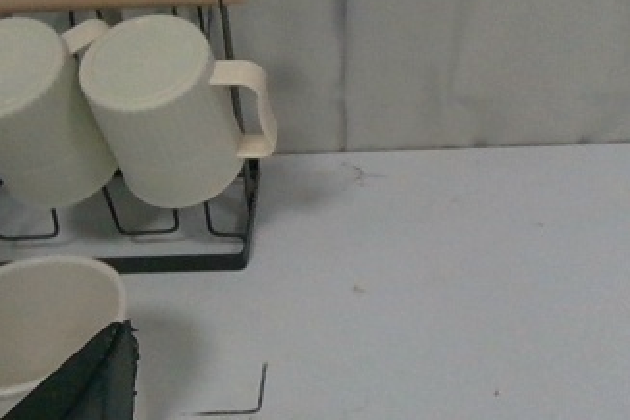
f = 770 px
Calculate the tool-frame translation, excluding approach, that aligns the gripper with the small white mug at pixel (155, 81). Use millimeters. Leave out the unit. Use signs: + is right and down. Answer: -120, 109
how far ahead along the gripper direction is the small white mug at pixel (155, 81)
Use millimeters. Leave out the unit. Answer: 311
